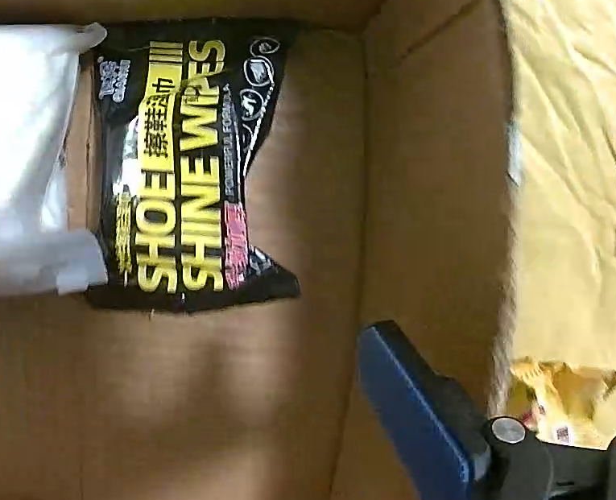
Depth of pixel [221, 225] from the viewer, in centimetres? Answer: About 16.6 centimetres.
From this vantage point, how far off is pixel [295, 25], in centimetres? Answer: About 17.7 centimetres.
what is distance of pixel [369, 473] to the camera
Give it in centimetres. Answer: About 17.3 centimetres.
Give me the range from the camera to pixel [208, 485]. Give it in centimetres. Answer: About 20.5 centimetres.
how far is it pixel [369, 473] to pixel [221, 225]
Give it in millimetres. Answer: About 108 millimetres.
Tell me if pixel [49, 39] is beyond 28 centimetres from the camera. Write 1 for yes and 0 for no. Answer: 0
